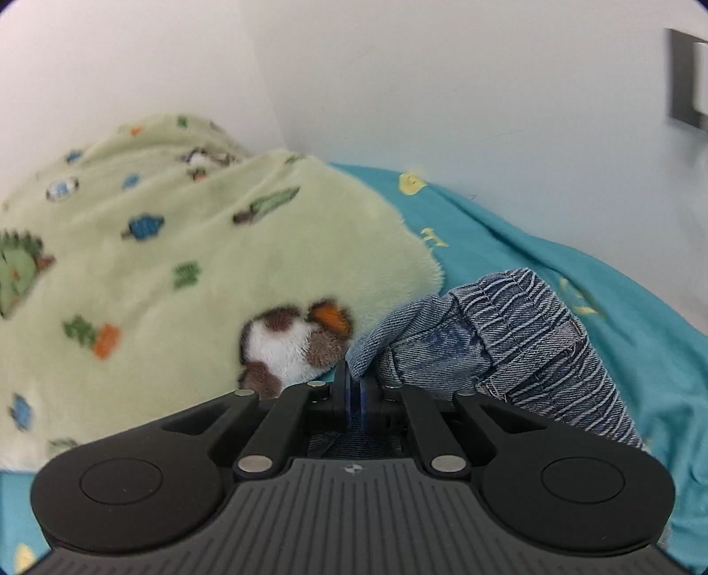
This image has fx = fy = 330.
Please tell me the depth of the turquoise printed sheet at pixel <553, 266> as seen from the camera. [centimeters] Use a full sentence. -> Along the camera's viewing axis, the turquoise printed sheet at pixel <553, 266> is 28.0 cm out.
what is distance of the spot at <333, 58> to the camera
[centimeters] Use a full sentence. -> The spot at <333, 58> has a depth from the camera of 49.3 cm.
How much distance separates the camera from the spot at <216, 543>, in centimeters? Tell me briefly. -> The spot at <216, 543> is at a depth of 3.4 cm.
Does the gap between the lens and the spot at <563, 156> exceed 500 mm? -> no
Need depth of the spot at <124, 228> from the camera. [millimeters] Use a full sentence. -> Relative to the camera, the spot at <124, 228> sits at a depth of 336 mm.
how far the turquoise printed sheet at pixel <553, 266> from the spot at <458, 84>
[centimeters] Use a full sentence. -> The real-world distance between the turquoise printed sheet at pixel <553, 266> and the spot at <458, 84> is approximately 24.4 cm.
